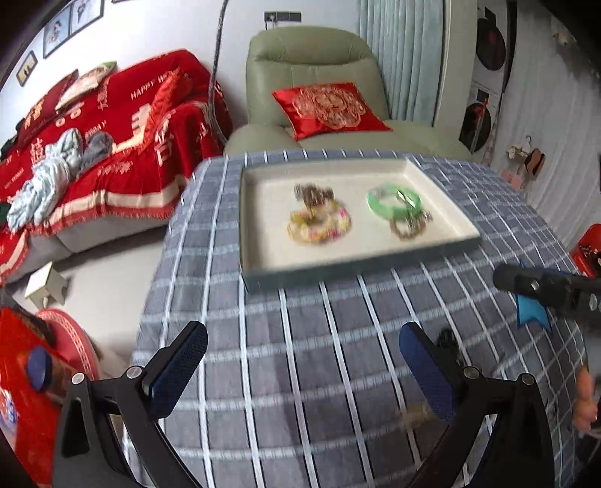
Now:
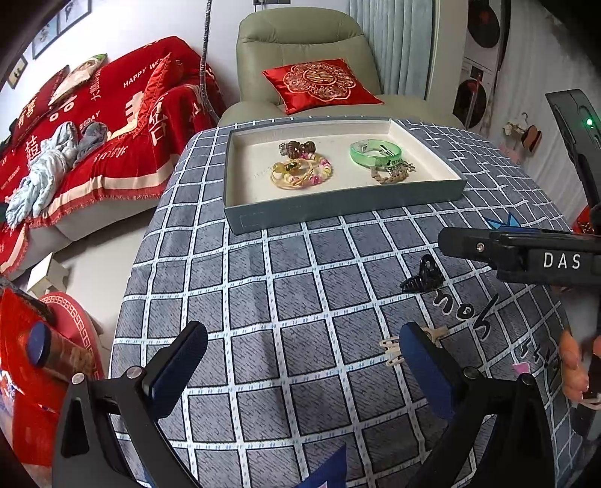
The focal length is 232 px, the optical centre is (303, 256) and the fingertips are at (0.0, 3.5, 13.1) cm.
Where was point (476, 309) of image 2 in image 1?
[484, 370]
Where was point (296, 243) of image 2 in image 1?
[316, 309]
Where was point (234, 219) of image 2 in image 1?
[251, 282]
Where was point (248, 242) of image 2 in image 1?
[266, 305]
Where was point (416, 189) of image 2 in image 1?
[436, 248]
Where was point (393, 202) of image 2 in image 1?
[411, 258]
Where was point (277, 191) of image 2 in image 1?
[294, 247]
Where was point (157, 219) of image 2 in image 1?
[166, 267]
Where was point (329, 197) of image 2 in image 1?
[352, 263]
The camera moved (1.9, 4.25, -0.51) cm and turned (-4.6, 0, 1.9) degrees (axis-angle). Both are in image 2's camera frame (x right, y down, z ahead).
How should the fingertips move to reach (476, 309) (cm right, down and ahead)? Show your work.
Match in image 1: (484, 370)
Lens distortion: too large to triangulate
Depth ~ 16.3 cm
Right of the camera ~ 15.7 cm
Down from the camera ~ 4.7 cm
From the fingertips = (right, down, depth) - fingertips = (15.7, 4.7, 16.3) - (0.0, 3.5, 13.1) = (15.7, 1.2, 3.2) cm
Between the fingers? no
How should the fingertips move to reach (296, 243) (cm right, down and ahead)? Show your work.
Match in image 1: (316, 309)
Lens distortion: small
Without the rotation = (316, 309) rotated by (4.6, 0, -1.9) degrees = (317, 289)
Shift in y = 289 - 243 = 46 px
Pixels from centre = 289 - 256 = 33 px
Depth = (focal length * move down - pixels from centre * move ahead) / shift = (232 * 4.25 - 33 * (-0.51)) / 46 = (986 - (-16.83)) / 46 = 1002.83 / 46 = 21.8 cm
Right of the camera = (x - centre x) * depth / focal length = (296 - 303) * 21.8 / 232 = -0.7 cm
Down from the camera = (y - centre y) * depth / focal length = (243 - 256) * 21.8 / 232 = -1.2 cm
From the fingertips = (right, down, depth) - fingertips = (-0.7, -1.2, 21.8) - (0.0, 3.5, 13.1) = (-0.7, -4.7, 8.7) cm
Between the fingers? no
